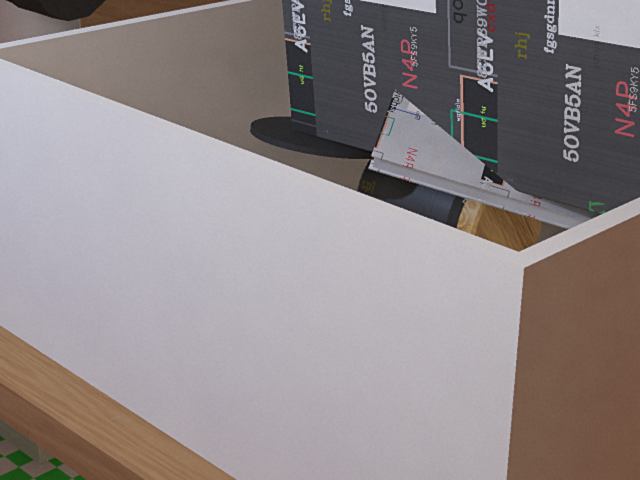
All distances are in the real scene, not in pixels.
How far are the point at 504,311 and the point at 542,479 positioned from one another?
0.277 ft

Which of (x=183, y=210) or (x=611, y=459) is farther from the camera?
(x=183, y=210)

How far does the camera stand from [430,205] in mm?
772

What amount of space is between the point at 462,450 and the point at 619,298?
8.7 cm

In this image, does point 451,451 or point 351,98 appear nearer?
point 451,451

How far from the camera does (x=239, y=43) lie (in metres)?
0.821

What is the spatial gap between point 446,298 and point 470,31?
0.250 meters

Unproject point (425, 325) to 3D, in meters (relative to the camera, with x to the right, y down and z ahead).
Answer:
(0.041, 0.033, 0.470)

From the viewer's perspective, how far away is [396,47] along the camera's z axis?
2.310 ft

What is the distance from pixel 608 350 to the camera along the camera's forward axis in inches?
19.19

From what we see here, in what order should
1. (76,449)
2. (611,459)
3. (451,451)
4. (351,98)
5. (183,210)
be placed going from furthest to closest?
(351,98)
(76,449)
(183,210)
(611,459)
(451,451)

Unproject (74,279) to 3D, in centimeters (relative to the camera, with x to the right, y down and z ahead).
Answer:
(-13.5, 2.2, 66.3)

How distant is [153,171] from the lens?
57.8 centimetres

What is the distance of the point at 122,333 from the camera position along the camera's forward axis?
641 millimetres

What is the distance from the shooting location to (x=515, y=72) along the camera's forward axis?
2.144 ft

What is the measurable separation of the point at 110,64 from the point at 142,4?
0.847m

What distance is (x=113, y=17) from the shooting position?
150.2 cm

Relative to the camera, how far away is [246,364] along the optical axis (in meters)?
0.565

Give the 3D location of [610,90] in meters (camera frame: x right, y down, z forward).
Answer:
(0.148, -0.076, 0.617)

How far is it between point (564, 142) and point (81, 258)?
267mm

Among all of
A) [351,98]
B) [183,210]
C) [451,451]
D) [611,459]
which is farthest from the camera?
[351,98]

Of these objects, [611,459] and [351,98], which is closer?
[611,459]

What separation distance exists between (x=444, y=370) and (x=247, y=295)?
11.7 centimetres
